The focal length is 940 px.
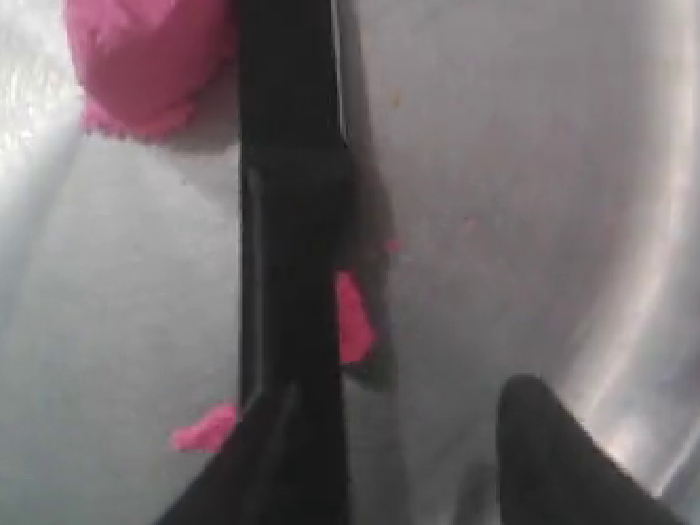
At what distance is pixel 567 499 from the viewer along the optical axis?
3.80 inches

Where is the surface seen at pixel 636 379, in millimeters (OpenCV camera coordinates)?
(52, 21, 167)

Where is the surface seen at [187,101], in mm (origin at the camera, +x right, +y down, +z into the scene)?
(-29, -29, 169)

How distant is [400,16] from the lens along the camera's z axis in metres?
0.17

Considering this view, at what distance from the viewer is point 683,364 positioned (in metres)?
0.17

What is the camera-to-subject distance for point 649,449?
0.17m

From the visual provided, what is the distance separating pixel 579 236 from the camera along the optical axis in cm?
16.9

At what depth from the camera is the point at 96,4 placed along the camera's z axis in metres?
0.15

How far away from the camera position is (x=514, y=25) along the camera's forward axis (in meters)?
0.17

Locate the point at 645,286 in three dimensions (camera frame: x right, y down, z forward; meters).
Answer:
(0.054, 0.004, 0.168)

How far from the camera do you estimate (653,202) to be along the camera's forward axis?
16.9cm

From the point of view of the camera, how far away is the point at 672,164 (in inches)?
6.64
